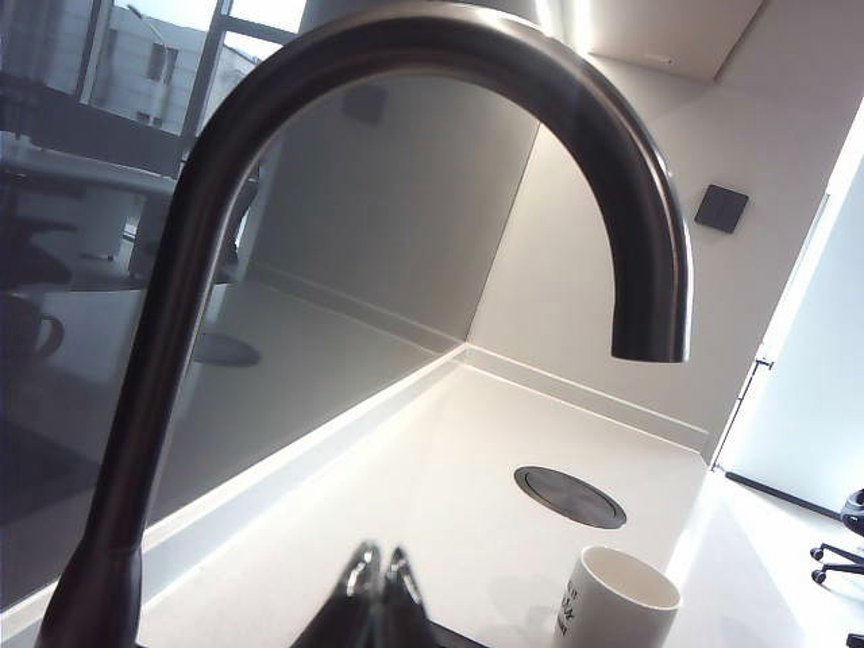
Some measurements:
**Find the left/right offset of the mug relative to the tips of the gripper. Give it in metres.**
0.140 m right, roughly.

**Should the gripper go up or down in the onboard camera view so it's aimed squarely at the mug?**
The answer is down.

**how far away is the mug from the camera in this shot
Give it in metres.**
Maybe 0.479 m.

